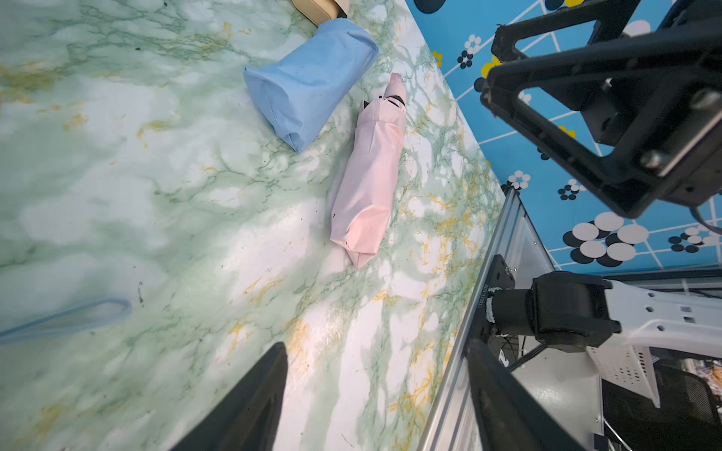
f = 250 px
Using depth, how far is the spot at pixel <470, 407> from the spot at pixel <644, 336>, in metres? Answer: 0.214 meters
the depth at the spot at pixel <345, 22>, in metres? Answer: 0.282 meters
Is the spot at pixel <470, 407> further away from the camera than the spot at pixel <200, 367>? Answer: yep
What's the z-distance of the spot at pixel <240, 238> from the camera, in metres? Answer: 0.204 meters
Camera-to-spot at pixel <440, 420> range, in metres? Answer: 0.298 meters
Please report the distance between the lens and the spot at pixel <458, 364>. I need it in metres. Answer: 0.343 meters
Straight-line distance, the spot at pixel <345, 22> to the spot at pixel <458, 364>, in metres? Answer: 0.423 meters
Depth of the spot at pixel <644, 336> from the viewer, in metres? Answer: 0.280 meters
